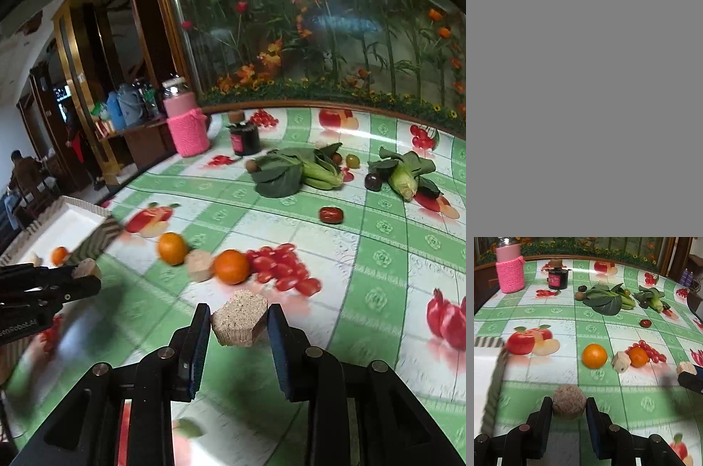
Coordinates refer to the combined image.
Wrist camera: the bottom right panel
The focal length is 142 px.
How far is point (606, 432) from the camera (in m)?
0.08
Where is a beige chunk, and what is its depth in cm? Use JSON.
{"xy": [621, 361], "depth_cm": 18.5}
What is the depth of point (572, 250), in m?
0.88
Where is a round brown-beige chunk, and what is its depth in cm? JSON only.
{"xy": [569, 405], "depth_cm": 10.9}
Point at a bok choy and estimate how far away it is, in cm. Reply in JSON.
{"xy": [657, 304], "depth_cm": 32.2}
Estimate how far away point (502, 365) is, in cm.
17.6
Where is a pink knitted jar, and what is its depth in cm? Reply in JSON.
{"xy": [510, 264], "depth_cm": 27.3}
